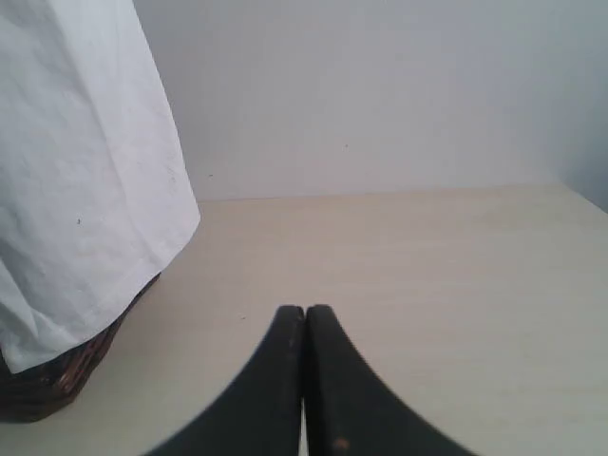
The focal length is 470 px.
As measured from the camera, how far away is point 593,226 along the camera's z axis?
607mm

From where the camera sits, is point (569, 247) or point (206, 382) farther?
point (569, 247)

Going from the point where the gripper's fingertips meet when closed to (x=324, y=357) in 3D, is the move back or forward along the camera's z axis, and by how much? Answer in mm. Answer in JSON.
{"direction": "back", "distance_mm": 30}

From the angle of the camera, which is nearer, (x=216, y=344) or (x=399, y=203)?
(x=216, y=344)

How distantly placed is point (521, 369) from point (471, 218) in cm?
28.7

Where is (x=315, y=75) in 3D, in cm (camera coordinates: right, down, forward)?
(1.9, -18.5, 64.8)

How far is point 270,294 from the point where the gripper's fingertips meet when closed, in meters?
0.377

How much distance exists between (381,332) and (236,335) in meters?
0.134

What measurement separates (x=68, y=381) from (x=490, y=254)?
0.449 m

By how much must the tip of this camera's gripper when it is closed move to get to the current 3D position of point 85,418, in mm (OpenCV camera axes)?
(-164, 123, 234)

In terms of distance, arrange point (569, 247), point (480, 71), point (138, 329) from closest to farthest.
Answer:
1. point (138, 329)
2. point (569, 247)
3. point (480, 71)

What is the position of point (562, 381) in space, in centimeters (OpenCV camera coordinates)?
(20.5, 13.5, 37.1)

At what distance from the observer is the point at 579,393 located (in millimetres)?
359

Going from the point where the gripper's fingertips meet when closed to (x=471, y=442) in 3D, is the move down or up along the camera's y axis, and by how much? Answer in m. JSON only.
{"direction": "down", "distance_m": 0.126}

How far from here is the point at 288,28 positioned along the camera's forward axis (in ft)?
2.022

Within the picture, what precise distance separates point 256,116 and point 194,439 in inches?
24.88

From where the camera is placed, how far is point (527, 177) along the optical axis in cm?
73.0

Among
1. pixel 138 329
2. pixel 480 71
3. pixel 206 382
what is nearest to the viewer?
pixel 206 382

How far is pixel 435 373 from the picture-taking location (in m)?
0.382

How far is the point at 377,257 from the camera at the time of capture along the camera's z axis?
0.552m

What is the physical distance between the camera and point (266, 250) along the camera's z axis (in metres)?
0.578

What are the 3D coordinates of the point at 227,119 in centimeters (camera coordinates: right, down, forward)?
(-10.7, -13.0, 67.2)

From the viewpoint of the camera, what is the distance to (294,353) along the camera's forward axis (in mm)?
91

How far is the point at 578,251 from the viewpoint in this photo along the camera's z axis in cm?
55.1

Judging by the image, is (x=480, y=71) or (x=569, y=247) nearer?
(x=569, y=247)

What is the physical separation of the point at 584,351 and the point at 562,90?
41.2cm

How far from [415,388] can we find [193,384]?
6.99 inches
